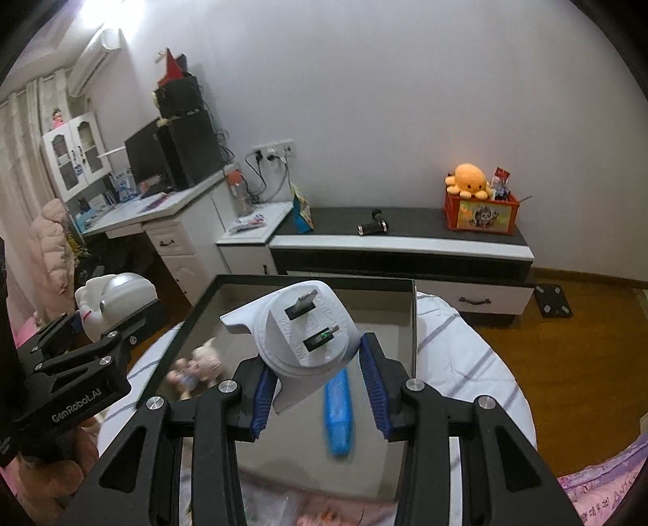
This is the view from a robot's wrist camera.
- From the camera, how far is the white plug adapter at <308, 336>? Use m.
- 0.093 m
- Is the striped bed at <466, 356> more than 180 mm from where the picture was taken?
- yes
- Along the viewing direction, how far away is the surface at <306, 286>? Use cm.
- 10.3 cm
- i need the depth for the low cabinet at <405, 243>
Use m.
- 0.935 m
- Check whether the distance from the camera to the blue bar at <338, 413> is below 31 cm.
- yes
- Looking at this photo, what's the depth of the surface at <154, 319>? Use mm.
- 127 mm
